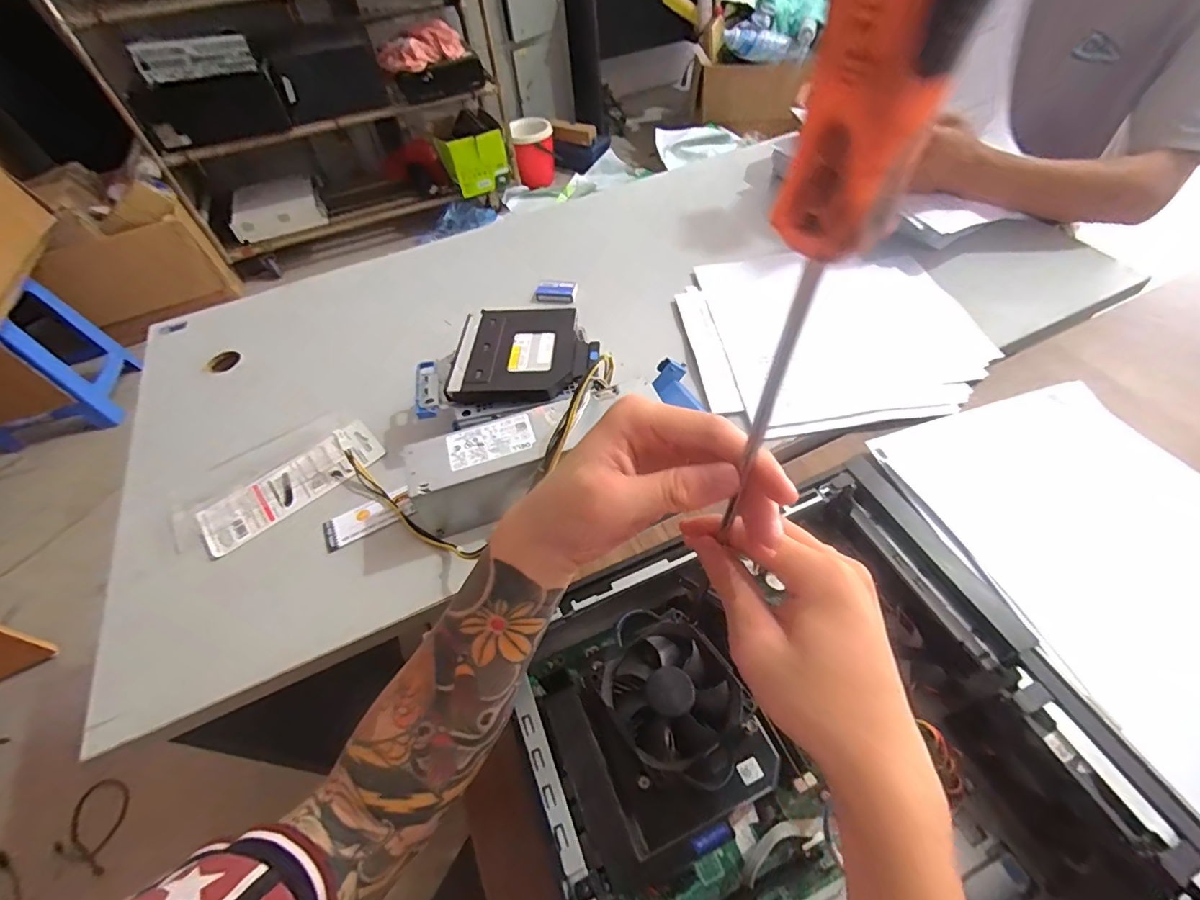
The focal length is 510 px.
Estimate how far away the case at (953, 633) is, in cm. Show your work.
Endpoints: (579, 589), (1199, 868)
Actual span ≈ 43.3 cm
Apparent span = √((1199 − 579)² + (868 − 589)²) = 680 px
Distance = focal length × actual span / apparent span = 510 × 43.3 / 680 = 32.5 cm
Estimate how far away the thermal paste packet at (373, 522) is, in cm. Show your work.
Endpoints: (325, 538), (409, 498)
Actual span ≈ 9.3 cm
Apparent span = √((409 − 325)² + (538 − 498)²) = 93 px
Distance = focal length × actual span / apparent span = 510 × 9.3 / 93 = 51.0 cm
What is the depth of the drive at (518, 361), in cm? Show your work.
Endpoints: (451, 366), (593, 360)
Actual span ≈ 15.4 cm
Apparent span = √((593 − 451)² + (366 − 360)²) = 142 px
Distance = focal length × actual span / apparent span = 510 × 15.4 / 142 = 55.3 cm
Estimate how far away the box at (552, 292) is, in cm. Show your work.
Endpoints: (534, 291), (576, 292)
Actual span ≈ 5.7 cm
Apparent span = √((576 − 534)² + (292 − 291)²) = 42 px
Distance = focal length × actual span / apparent span = 510 × 5.7 / 42 = 69.2 cm
